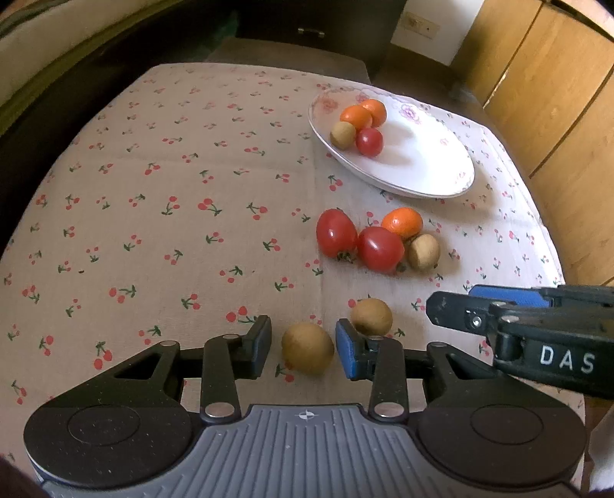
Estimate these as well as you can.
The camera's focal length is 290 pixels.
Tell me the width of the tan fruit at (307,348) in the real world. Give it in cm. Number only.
2.9
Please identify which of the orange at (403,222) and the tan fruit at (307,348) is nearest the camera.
tan fruit
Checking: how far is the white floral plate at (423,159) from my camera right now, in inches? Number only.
11.5
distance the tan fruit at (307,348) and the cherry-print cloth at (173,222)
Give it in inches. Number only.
5.2
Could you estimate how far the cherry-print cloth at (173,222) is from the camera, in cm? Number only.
19.5
